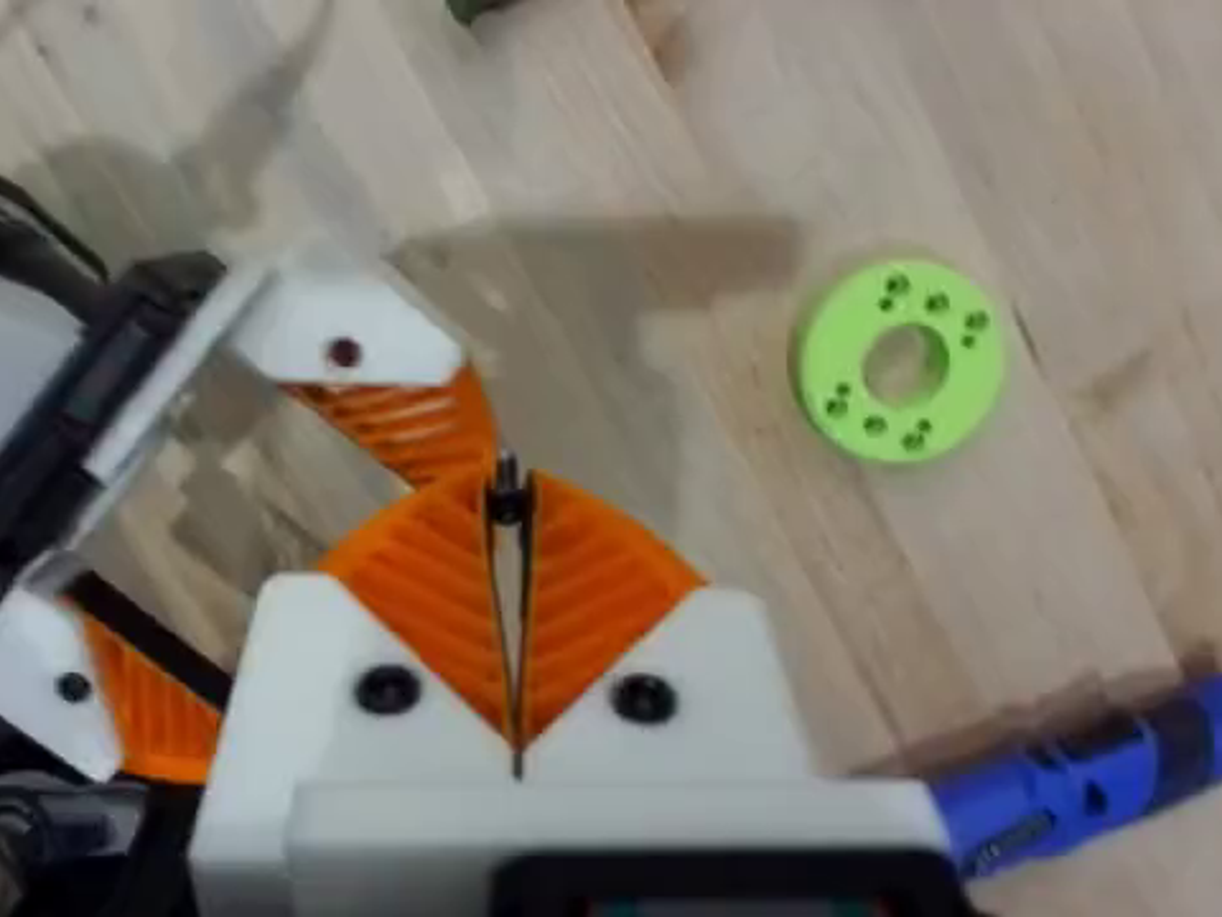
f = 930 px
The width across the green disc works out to 89 millimeters.
